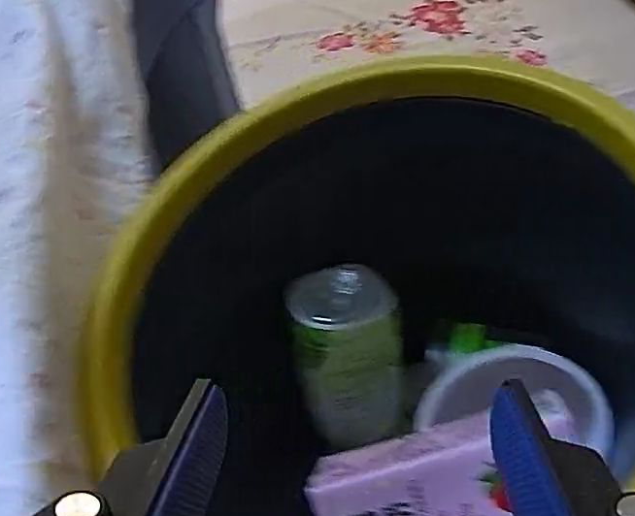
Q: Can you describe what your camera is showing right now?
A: I'm looking down into a dark round container with a yellow rim, with my two gripper fingers at the bottom of the view. Inside are a green drink can, a pink carton and a round white container, with something bright green behind them. Pale floral fabric is visible around the outside.
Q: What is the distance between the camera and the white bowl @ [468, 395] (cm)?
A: The z-distance from the camera to the white bowl @ [468, 395] is 27.2 centimeters.
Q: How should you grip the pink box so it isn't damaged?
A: Gently, across its narrow sides, without squeezing hard.
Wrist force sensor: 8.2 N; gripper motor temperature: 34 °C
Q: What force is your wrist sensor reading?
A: My wrist force sensor is reading 8.2 N.
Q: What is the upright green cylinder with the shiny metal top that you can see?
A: It is a drink can.
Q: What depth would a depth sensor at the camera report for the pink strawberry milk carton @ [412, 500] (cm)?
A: The pink strawberry milk carton @ [412, 500] sits 24.6 centimeters from the camera.
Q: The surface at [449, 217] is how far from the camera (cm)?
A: From the lens, the surface at [449, 217] is about 29.5 centimeters away.
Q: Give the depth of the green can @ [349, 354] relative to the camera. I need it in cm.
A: From the lens, the green can @ [349, 354] is about 29.7 centimeters away.
